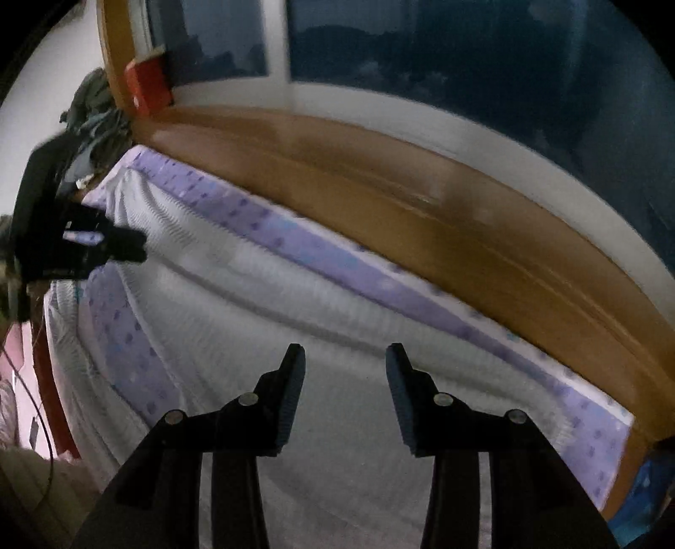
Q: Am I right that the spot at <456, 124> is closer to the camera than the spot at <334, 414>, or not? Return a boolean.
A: false
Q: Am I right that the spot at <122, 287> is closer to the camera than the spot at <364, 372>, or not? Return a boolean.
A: false
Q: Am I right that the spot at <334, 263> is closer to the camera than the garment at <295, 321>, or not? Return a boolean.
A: false
